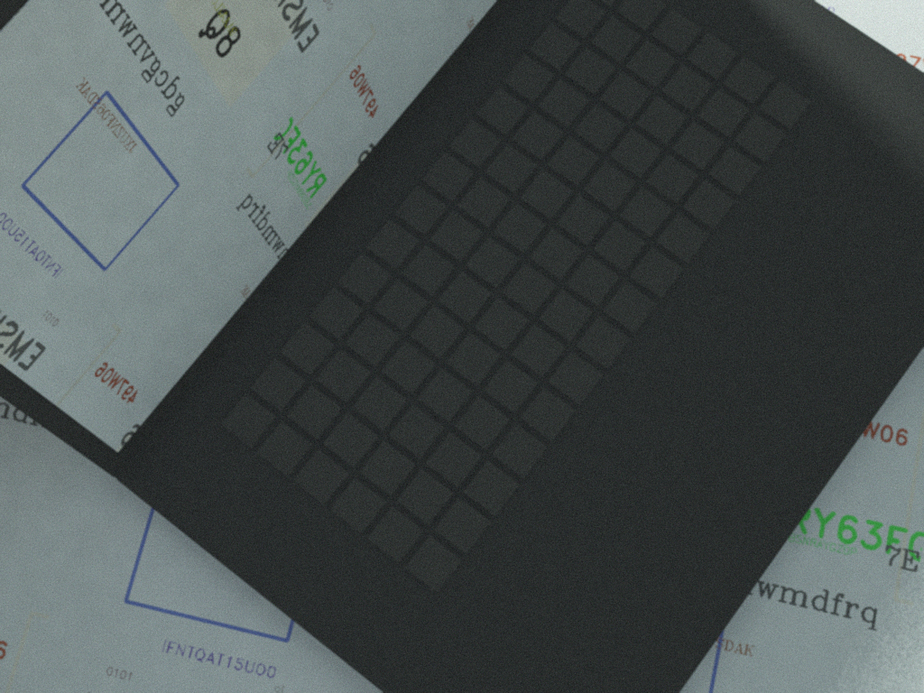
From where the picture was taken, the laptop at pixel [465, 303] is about 577 mm away.
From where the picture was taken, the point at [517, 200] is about 589 mm away.
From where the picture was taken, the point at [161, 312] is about 526 mm away.
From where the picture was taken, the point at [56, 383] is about 498 mm away.
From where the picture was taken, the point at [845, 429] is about 564 mm away.
